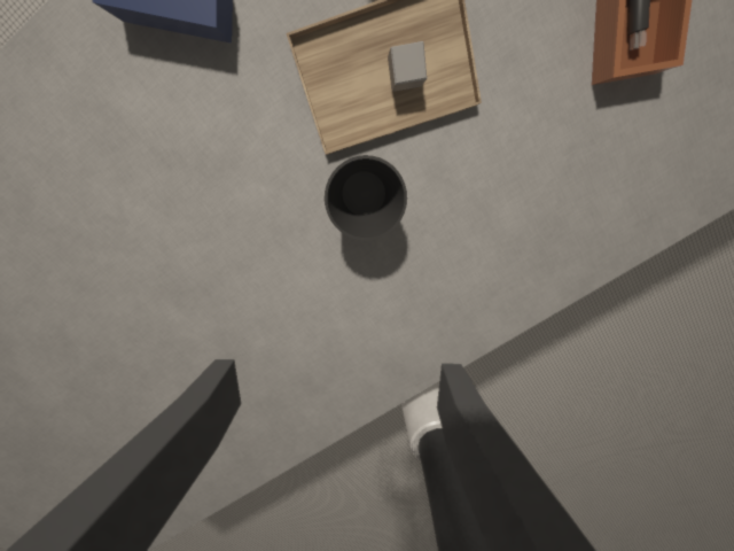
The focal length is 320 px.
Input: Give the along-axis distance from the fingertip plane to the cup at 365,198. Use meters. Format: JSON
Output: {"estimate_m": 0.309}
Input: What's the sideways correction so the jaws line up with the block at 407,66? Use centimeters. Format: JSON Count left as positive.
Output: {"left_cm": -4.6}
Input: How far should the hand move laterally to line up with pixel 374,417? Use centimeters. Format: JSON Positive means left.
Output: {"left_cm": -1.7}
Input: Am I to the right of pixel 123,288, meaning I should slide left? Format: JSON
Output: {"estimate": true}
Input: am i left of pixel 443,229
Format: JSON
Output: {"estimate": true}
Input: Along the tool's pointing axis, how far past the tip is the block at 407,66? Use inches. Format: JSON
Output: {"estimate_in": 11.1}
